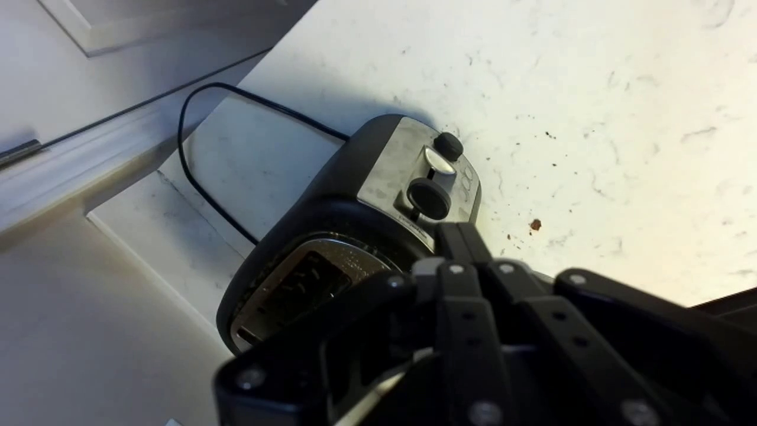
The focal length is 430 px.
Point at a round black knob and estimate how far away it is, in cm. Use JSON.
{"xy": [427, 194], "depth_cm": 31.8}
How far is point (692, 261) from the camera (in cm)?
44.1
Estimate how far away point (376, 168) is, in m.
0.334
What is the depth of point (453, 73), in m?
0.410
